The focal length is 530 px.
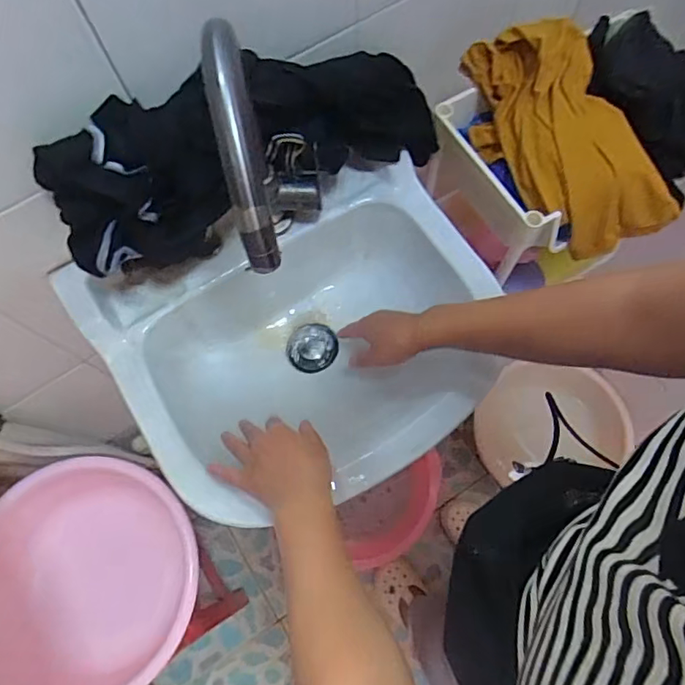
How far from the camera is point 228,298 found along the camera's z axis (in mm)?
746

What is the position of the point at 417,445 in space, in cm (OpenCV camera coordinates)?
(8.3, 11.4, 59.0)

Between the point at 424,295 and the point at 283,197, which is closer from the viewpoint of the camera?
the point at 283,197

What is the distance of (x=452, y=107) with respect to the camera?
0.700 m

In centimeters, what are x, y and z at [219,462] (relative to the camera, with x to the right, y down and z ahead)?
(-13.7, 13.3, 58.9)

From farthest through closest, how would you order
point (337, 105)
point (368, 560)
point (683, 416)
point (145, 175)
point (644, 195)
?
point (368, 560) → point (644, 195) → point (337, 105) → point (145, 175) → point (683, 416)

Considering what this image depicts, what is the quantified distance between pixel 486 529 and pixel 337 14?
0.548 meters

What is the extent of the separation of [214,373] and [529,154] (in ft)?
1.611

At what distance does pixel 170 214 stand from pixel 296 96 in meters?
0.176

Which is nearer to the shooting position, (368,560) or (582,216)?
(582,216)

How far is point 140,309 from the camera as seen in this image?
64.9 centimetres

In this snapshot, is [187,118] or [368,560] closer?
[187,118]

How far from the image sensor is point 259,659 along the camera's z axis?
4.263ft

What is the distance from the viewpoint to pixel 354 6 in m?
0.576

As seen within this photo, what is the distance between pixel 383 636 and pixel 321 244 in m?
0.522

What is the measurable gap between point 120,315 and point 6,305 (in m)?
0.139

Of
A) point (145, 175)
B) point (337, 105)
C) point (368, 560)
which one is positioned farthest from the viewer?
point (368, 560)

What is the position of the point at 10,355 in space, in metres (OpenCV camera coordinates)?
(-0.454, 0.018, 0.725)

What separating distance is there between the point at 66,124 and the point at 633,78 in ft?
2.254

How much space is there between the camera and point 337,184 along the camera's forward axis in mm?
705

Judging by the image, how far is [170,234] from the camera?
1.766ft

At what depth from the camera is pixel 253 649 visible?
4.296 feet

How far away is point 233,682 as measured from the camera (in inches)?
50.28
